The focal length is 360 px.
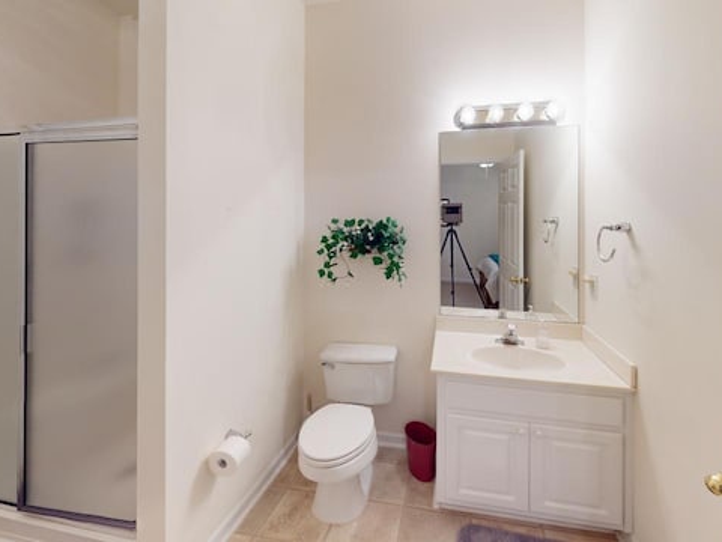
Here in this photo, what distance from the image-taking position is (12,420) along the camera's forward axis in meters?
1.72

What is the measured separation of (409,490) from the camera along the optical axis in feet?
6.45

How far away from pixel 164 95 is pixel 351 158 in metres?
1.28

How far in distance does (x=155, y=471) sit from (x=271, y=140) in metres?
1.67

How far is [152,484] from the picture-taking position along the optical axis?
134cm

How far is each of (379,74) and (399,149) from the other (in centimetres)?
52

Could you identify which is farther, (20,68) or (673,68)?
(20,68)

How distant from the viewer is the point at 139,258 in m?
1.35

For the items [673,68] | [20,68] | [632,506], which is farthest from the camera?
[20,68]

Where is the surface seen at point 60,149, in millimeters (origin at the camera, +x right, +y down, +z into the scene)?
(-1272, -516, 1576)

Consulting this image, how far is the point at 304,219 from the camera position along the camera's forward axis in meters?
2.50

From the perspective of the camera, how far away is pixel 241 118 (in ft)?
5.86

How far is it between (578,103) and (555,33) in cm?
43

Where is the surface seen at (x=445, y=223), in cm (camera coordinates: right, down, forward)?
(56, -31, 228)

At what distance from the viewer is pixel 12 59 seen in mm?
1948

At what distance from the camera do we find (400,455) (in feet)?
7.53

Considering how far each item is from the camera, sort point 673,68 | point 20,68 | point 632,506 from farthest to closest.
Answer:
point 20,68, point 632,506, point 673,68

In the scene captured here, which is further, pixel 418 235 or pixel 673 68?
pixel 418 235

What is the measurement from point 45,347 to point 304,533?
4.67 feet

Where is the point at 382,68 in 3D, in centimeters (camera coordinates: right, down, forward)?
(15, -133, 234)

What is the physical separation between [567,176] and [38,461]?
119 inches

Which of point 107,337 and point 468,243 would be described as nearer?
point 107,337

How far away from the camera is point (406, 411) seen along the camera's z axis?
2.36 meters
